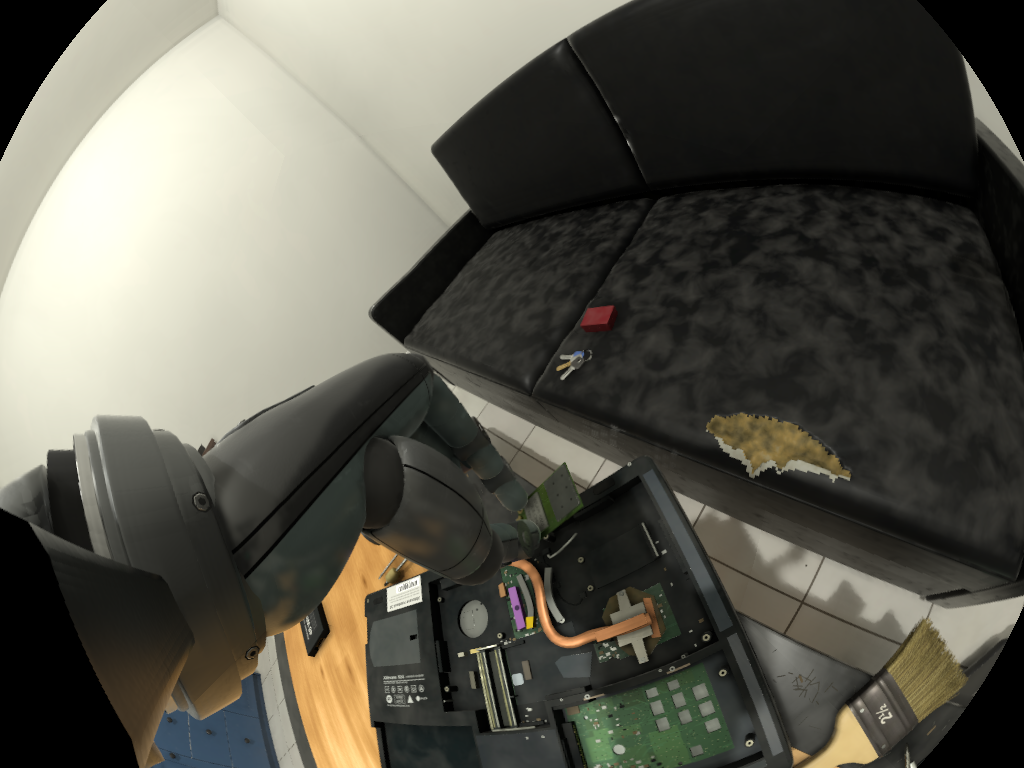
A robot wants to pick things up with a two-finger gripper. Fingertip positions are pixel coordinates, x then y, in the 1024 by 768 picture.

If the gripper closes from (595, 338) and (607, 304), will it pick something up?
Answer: Yes

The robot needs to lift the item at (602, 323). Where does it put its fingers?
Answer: [[578, 330], [621, 319]]

